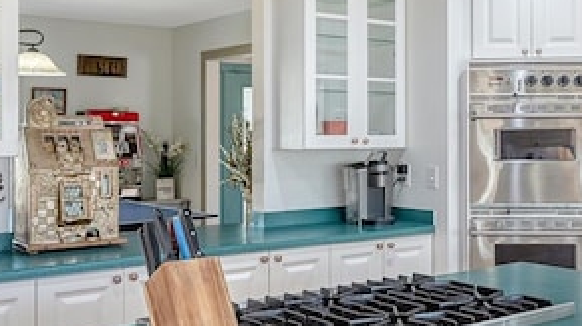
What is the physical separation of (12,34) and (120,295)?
1.11 metres

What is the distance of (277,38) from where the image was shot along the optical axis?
4169 mm

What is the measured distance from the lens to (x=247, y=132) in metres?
6.47

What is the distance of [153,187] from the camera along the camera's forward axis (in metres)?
7.85

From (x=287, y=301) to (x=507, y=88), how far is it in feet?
7.09

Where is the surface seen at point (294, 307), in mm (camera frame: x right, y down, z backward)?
(14, 349, -1990)

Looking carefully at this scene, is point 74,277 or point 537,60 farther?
point 537,60

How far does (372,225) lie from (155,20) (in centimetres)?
419

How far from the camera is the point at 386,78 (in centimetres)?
415

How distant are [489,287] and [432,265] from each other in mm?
1750

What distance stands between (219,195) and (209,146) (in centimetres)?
46

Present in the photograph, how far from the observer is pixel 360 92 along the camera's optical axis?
161 inches

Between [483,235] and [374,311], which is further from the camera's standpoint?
[483,235]

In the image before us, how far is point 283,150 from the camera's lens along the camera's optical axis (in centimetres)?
416

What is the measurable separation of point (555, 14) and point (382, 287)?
219cm

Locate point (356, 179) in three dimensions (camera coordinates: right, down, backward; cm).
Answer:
(34, 9, -416)

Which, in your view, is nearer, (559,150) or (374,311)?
(374,311)

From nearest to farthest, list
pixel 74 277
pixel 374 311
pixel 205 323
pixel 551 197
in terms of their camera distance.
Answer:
pixel 205 323 < pixel 374 311 < pixel 74 277 < pixel 551 197

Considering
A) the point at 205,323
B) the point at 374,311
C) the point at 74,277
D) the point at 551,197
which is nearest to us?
the point at 205,323

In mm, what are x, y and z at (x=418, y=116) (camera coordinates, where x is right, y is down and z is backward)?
(666, -243, -4139)

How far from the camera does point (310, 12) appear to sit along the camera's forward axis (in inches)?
156

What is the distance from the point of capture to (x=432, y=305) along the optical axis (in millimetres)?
1972

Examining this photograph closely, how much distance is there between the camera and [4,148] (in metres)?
3.32
